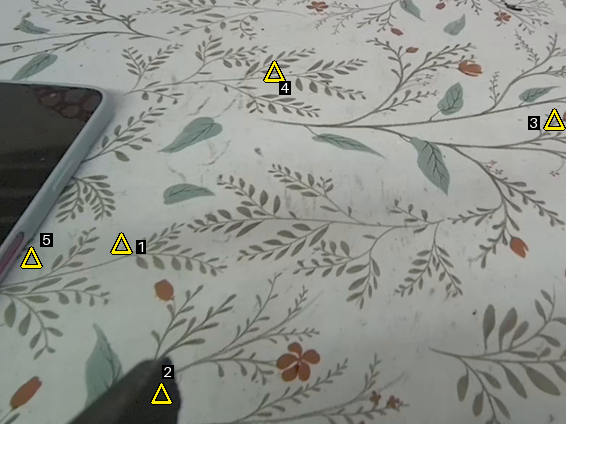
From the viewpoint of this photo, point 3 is 0.26 m away.
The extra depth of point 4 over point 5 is 0.07 m.
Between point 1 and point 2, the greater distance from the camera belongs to point 1.
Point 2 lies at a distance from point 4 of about 0.24 m.
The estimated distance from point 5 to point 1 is 0.03 m.
